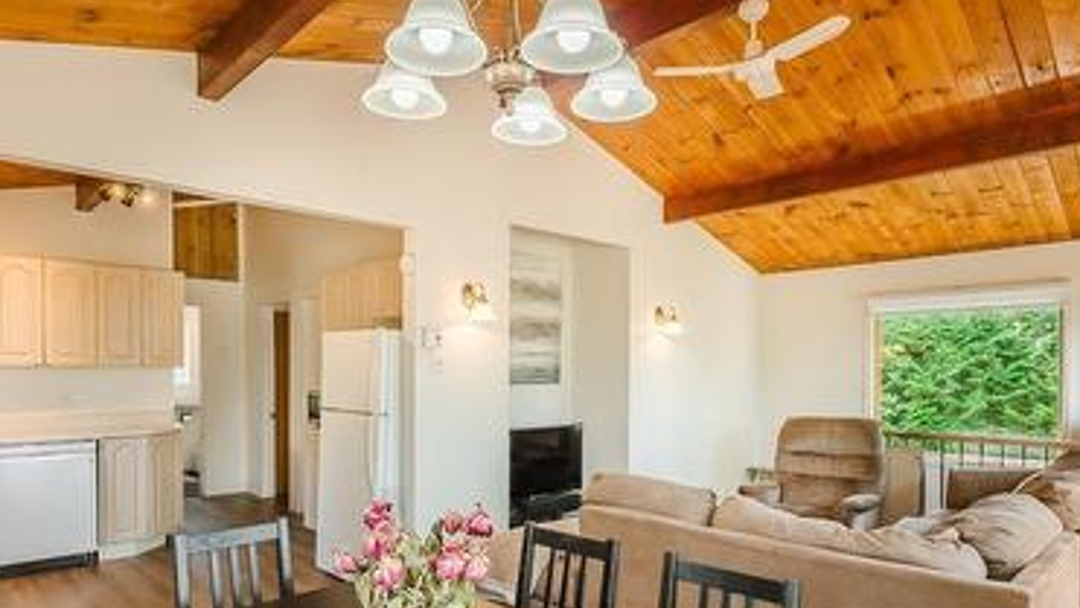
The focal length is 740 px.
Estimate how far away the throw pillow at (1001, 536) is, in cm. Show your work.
Opposite edges: (989, 576), (1060, 518)
Physical span ≈ 29.1 cm
Span in the image = √((1060 - 989)² + (576 - 518)²) = 92 px
Depth = focal length × physical span / span in the image = 740 × 29.1 / 92 = 234.1 cm
